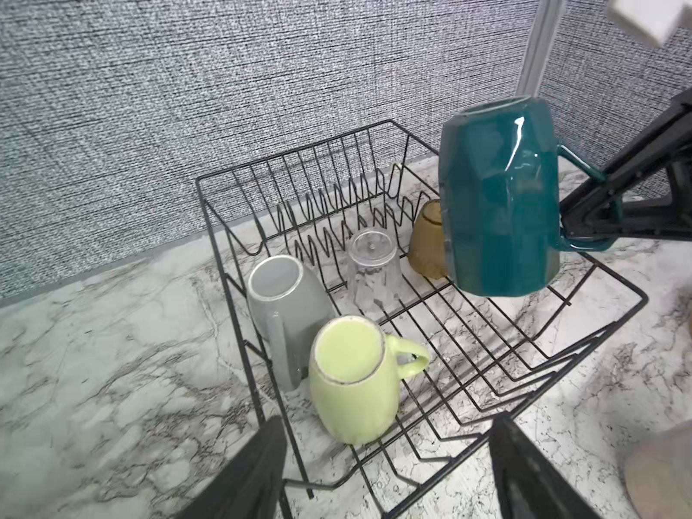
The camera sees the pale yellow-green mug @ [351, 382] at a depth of 0.208 m.
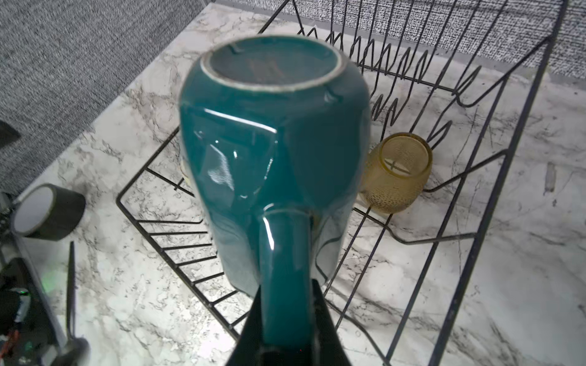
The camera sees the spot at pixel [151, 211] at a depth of 0.378 m.
